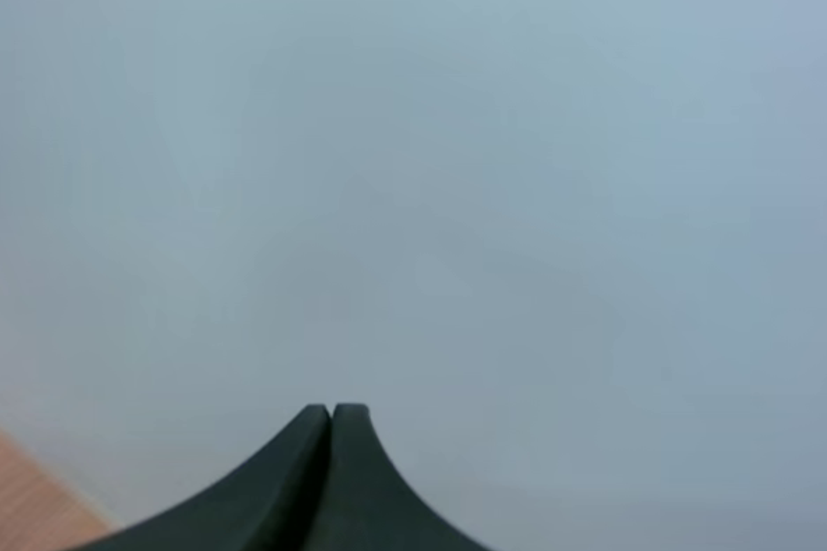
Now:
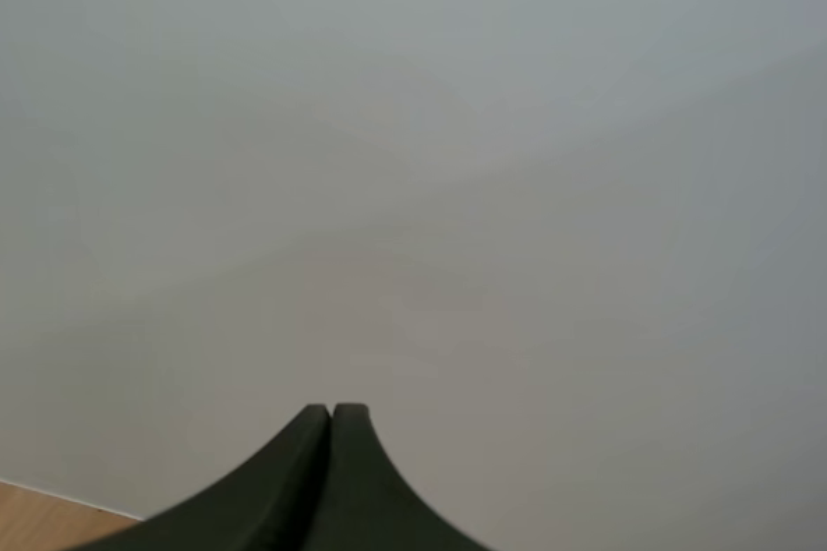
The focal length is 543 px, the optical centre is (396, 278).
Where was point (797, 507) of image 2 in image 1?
out of view
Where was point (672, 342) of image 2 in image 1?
out of view
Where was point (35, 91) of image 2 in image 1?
[243, 274]
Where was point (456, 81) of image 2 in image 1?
[692, 416]
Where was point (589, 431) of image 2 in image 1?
out of view
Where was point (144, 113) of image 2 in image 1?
[338, 326]
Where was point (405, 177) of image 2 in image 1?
[595, 478]
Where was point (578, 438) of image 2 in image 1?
out of view
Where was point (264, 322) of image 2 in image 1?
hidden
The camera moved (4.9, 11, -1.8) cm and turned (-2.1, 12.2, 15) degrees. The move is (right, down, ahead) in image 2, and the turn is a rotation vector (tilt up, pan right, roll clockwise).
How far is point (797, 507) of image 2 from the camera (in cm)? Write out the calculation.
In image 1: out of view, so can't triangulate
Depth ≈ 33.8 cm
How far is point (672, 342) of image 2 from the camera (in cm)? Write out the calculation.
In image 1: out of view, so can't triangulate
Depth ≈ 29.4 cm
